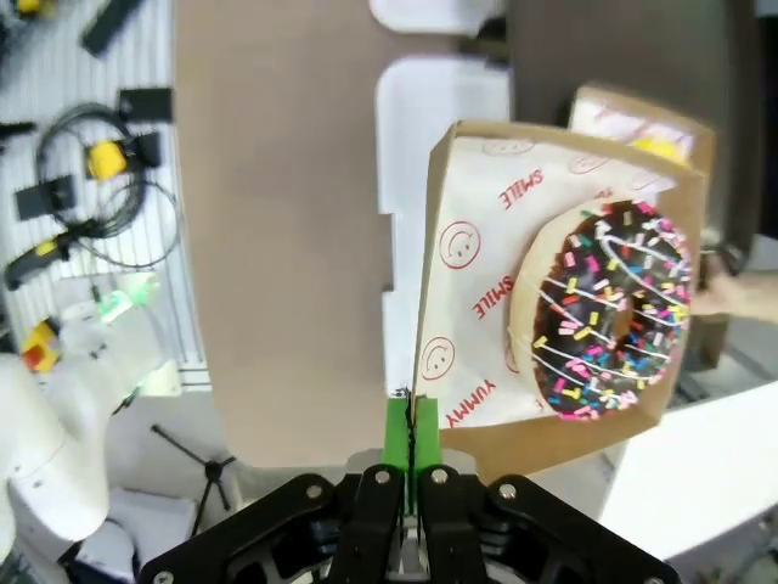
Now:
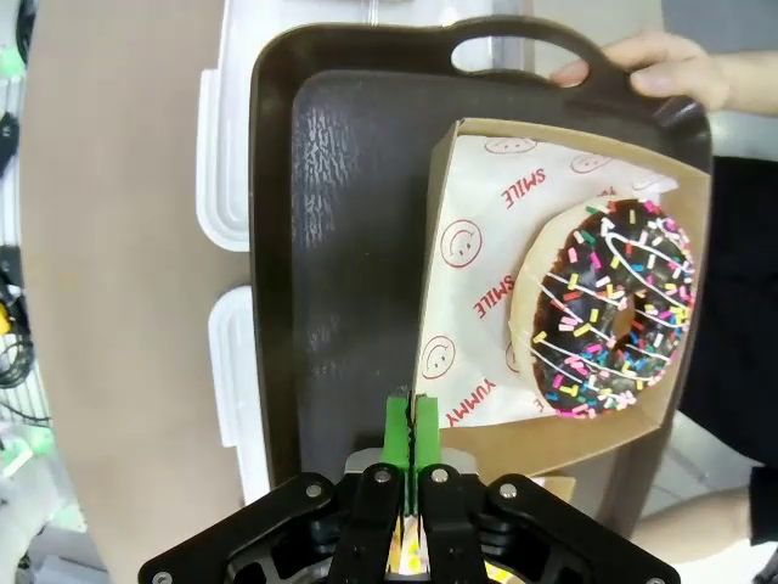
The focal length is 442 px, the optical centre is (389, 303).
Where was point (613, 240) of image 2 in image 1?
moved
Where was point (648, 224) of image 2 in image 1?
moved
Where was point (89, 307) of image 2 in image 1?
[244, 96]
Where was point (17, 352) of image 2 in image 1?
[126, 193]
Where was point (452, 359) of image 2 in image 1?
moved
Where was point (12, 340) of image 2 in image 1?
[122, 182]
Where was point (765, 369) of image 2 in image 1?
out of view
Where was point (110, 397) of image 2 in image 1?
[256, 184]
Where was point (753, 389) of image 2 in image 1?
out of view
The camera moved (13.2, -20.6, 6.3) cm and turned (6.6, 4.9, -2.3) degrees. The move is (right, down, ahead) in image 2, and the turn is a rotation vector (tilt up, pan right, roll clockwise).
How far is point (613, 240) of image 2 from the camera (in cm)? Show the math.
In image 1: it moved, so can't triangulate
Depth ≈ 13.5 cm
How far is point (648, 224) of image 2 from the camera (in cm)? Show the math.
In image 1: it moved, so can't triangulate
Depth ≈ 13.7 cm
